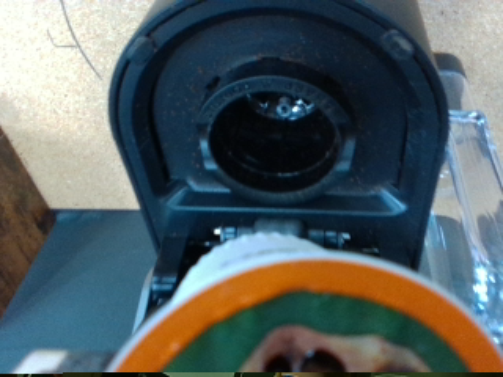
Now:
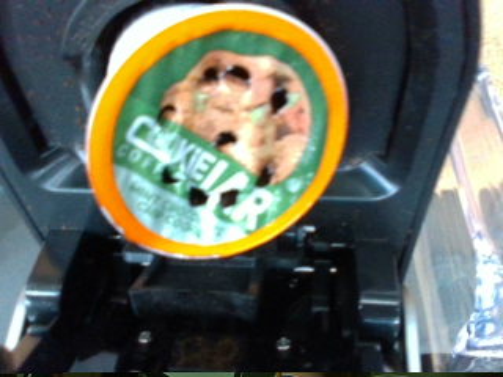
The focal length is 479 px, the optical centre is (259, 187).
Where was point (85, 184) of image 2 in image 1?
[192, 203]
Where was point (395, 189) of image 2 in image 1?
[405, 207]
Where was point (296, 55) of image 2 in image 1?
moved
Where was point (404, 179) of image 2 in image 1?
[410, 201]
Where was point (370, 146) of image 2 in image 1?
[386, 177]
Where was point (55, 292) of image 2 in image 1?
[172, 277]
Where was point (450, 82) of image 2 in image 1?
[433, 138]
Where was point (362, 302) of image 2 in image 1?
hidden
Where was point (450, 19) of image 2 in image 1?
[429, 102]
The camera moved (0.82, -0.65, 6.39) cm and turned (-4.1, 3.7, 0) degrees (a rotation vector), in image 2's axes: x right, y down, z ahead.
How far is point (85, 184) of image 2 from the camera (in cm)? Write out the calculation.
Match in image 1: (192, 203)
Lens distortion: small
With the camera's turn undone = (192, 203) rotated by (4.1, -3.7, 0) degrees = (160, 169)
Disparity in x = 160 − 85 = 75 px
Pixels from centre = 160 − 259 = -99 px
Depth = (focal length × move right − pixels from centre × move ahead) / disparity = (479 × 0.82 − (-99) × 6.39) / 75 = (392.78 − (-632.61)) / 75 = 1025.39 / 75 = 13.7 cm
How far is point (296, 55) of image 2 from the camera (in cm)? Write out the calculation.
Match in image 1: it moved, so can't triangulate
Depth by eye ≈ 8.3 cm
